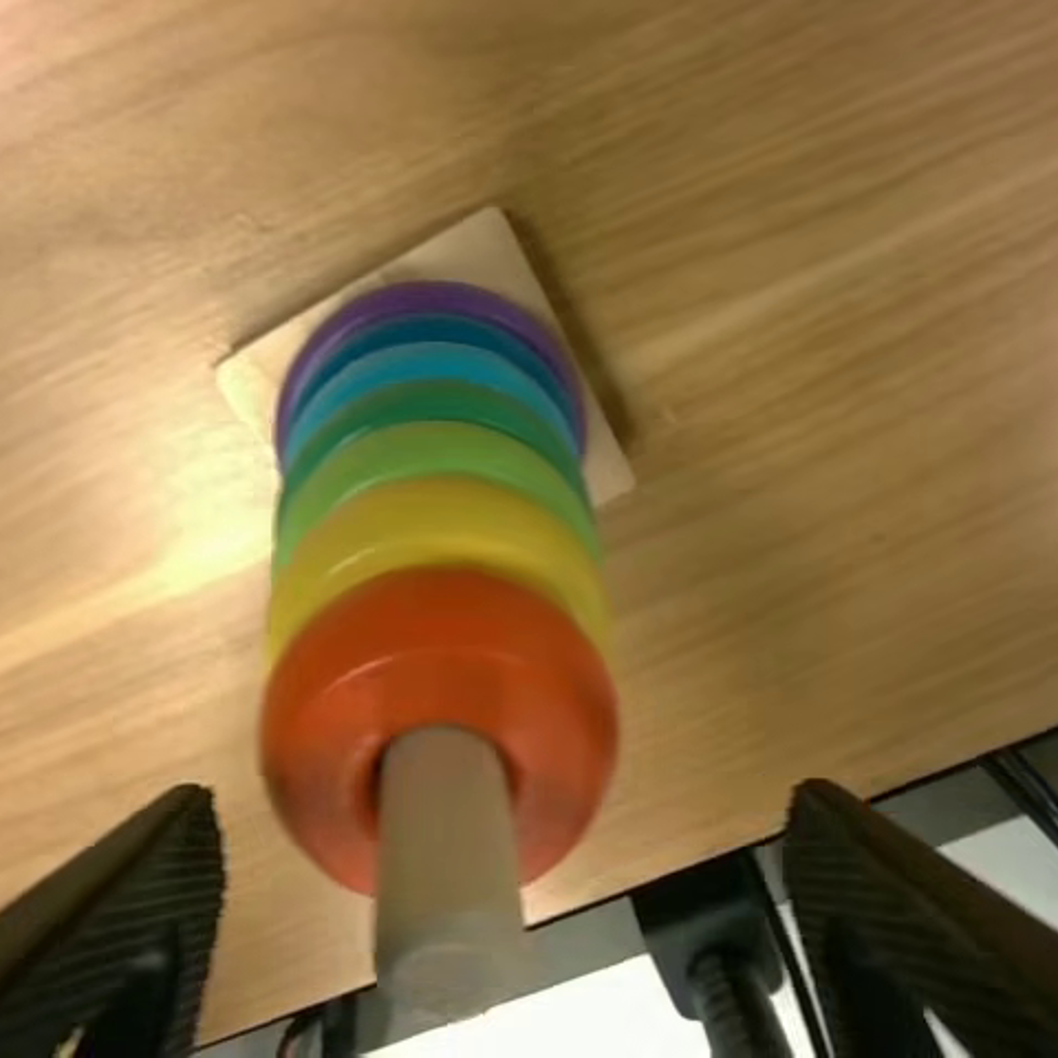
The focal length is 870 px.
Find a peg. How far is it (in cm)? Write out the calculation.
Position in the image: (446, 849)
Edges: (380, 878), (518, 867)
Span in the image = √((518 − 380)² + (878 − 867)²) = 138 px
True span ≈ 1.3 cm
Depth = focal length × true span / span in the image = 870 × 1.3 / 138 = 8.2 cm
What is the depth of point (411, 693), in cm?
9.6
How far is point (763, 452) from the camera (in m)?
0.26
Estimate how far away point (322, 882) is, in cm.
30.7
